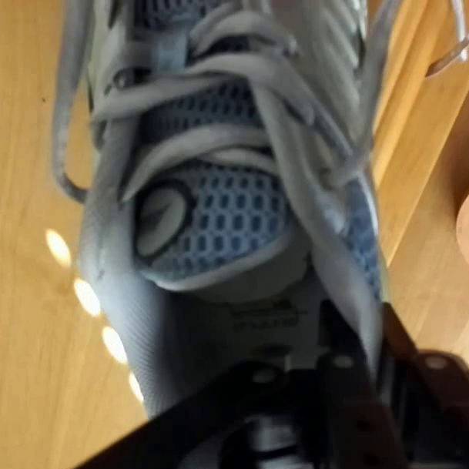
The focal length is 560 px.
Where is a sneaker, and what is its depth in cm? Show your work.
Position in the image: (227, 239)
Edges: (85, 208), (375, 208)
Span in the image = 375 - 85 = 290 px
Physical span: about 7.4 cm
Distance = focal length * physical span / span in the image = 560 * 7.4 / 290 = 14.3 cm
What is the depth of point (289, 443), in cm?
12.3
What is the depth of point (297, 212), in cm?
13.7
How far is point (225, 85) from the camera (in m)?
0.14
